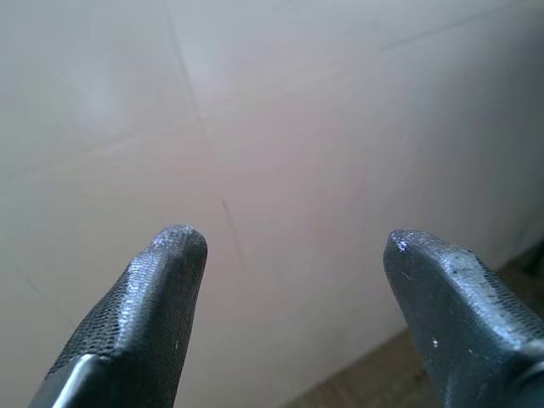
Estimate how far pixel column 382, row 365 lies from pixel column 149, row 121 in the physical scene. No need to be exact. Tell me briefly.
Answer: approx 80 cm
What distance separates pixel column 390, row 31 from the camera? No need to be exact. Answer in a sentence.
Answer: It's about 38 cm away.
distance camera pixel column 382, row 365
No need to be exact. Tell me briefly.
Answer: 84 cm from the camera.
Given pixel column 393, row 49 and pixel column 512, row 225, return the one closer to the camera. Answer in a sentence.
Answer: It's pixel column 393, row 49.
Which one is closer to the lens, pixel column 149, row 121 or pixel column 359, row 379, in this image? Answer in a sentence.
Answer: The nearer one is pixel column 149, row 121.
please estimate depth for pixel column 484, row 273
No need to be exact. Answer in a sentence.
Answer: Its depth is about 7 cm.
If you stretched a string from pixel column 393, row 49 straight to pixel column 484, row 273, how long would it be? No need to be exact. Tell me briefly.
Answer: About 39 cm, straight-line.
